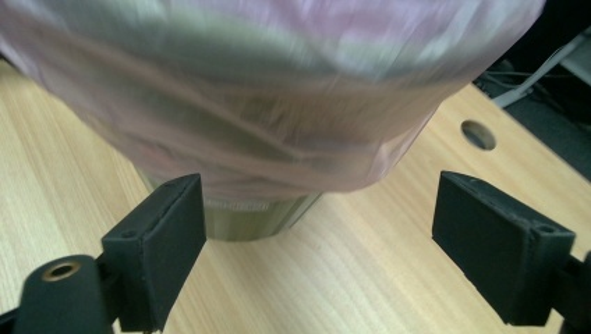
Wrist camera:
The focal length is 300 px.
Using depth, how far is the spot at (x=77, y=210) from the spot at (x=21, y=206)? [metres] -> 0.04 metres.
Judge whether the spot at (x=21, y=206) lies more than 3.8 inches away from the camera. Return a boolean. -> True
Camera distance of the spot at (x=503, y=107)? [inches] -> 62 inches.
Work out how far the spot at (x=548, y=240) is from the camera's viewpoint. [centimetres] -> 6 centimetres.
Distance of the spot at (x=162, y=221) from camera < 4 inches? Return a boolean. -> True
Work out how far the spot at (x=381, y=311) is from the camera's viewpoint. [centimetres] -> 24 centimetres.
